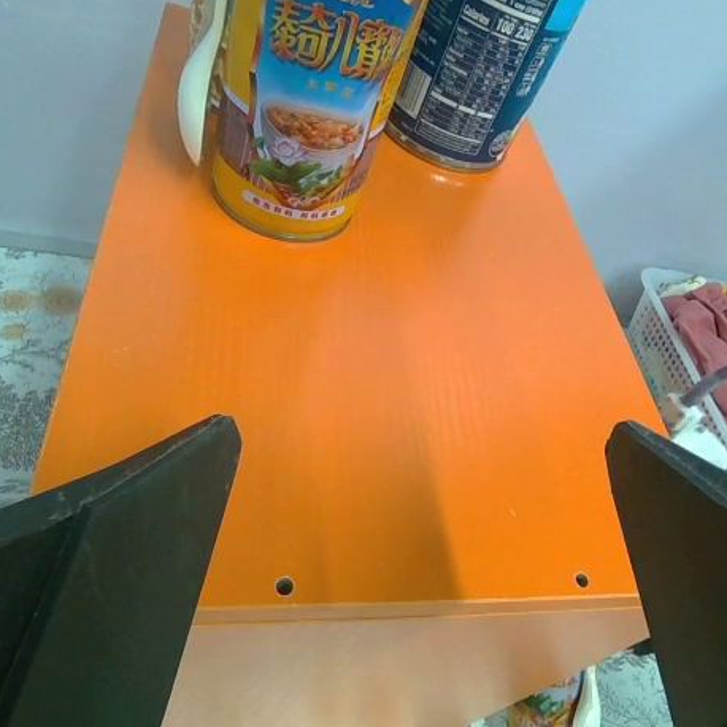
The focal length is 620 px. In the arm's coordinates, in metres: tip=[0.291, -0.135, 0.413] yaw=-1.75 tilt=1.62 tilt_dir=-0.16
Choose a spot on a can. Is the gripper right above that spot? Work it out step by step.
Can: at (499, 21)
Where the gripper would land: (347, 536)
Error right in the picture ≈ 0.027 m
Error up in the picture ≈ 0.218 m
Picture right, in the arm's axes = (cos(yaw), sin(yaw)) = (cos(-1.75), sin(-1.75)) = (-0.178, -0.984)
Picture up, in the arm's axes = (-sin(yaw), cos(yaw)) = (0.984, -0.178)
Move = error right × picture right + error up × picture up = 0.027 × (-0.178, -0.984) + 0.218 × (0.984, -0.178) = (0.210, -0.065) m
Target = tip + move = (0.291, -0.135) + (0.210, -0.065) = (0.501, -0.200) m
Distance to move = √(0.210² + (-0.065)²) = 0.220 m
Lined up (within 0.02 m)? 0.220 ≥ 0.02, so no
